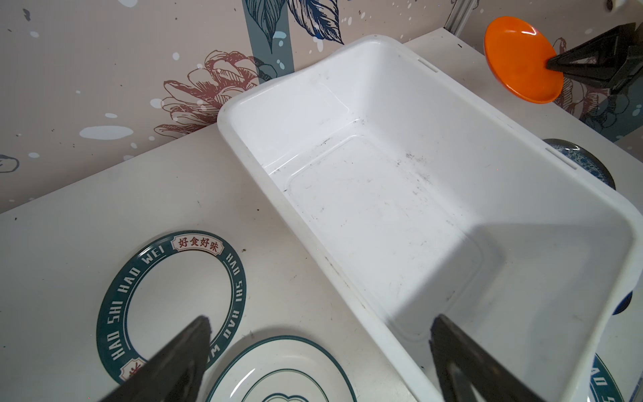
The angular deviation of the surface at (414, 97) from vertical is 6 deg.
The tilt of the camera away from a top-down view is 28 deg.
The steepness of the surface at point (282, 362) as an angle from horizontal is 26 deg.
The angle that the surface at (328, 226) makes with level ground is 2 deg.
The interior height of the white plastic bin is 14 centimeters.
